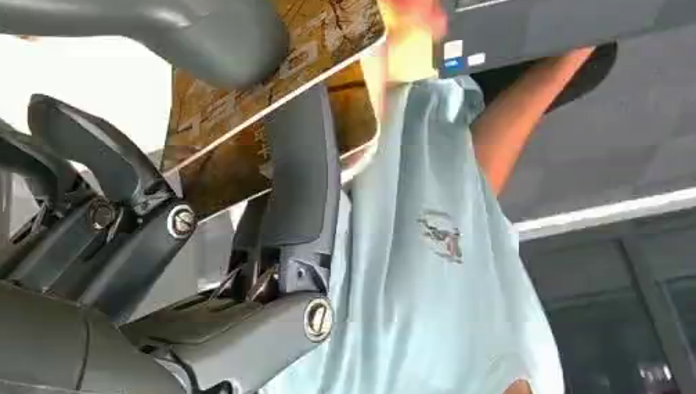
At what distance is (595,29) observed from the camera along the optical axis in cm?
60.1

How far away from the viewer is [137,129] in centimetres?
61.9

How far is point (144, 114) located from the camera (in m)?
0.596

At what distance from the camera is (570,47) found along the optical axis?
0.622 metres
